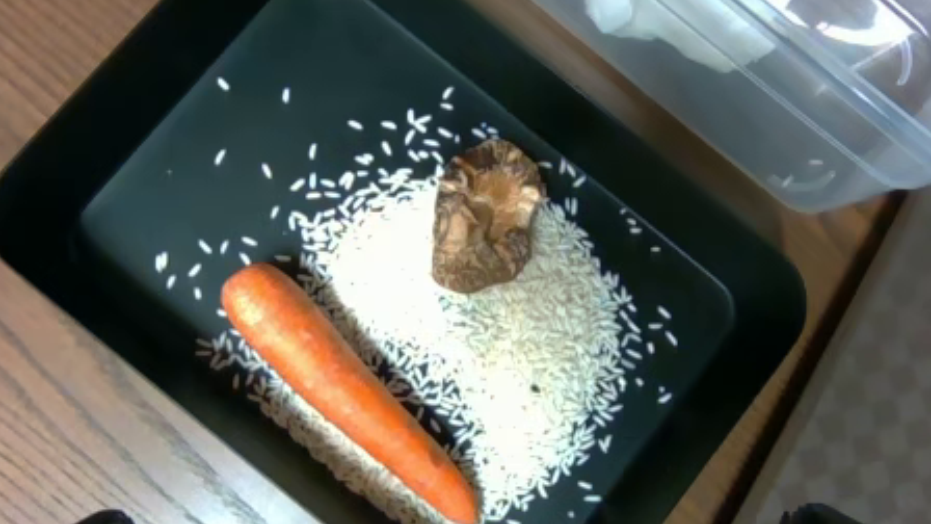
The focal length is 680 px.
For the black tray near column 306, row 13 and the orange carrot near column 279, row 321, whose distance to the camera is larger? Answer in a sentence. Ranking the black tray near column 306, row 13 and the orange carrot near column 279, row 321 by depth, the farther comes out as the black tray.
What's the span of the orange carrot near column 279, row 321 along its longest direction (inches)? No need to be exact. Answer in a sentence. At its longest, the orange carrot near column 279, row 321 measures roughly 5 inches.
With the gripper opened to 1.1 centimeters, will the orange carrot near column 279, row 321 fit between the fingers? no
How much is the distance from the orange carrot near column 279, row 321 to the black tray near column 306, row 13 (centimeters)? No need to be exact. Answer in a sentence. From the orange carrot near column 279, row 321 to the black tray near column 306, row 13 it is 14 centimeters.
